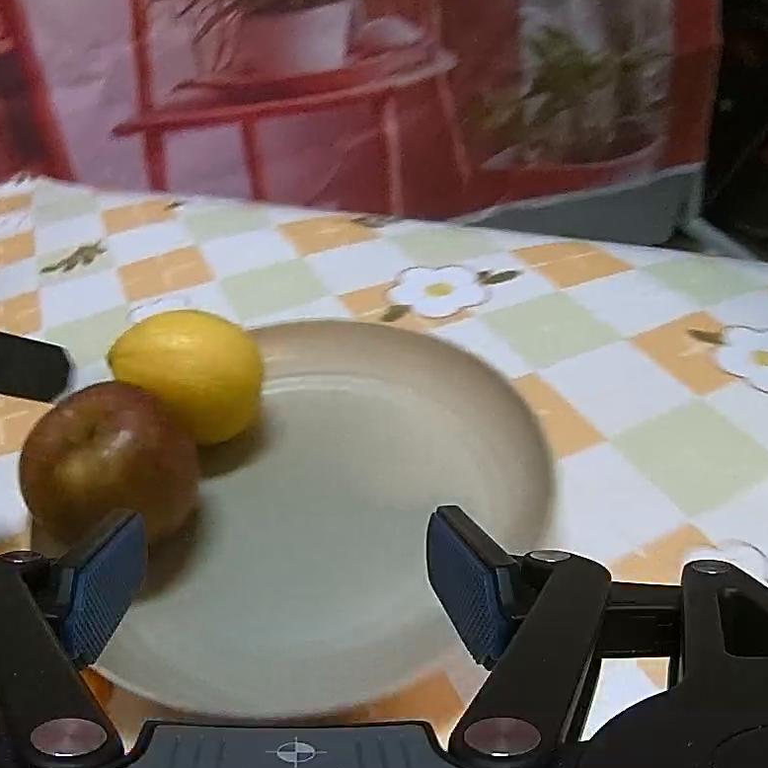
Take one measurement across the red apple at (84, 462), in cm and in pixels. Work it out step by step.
True span ≈ 6.5 cm
Edges: (19, 463), (197, 461)
Span in pixels = √((197 - 19)² + (463 - 461)²) = 178 px
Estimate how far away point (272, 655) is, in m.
0.227
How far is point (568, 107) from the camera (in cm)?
102.0
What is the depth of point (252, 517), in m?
0.281
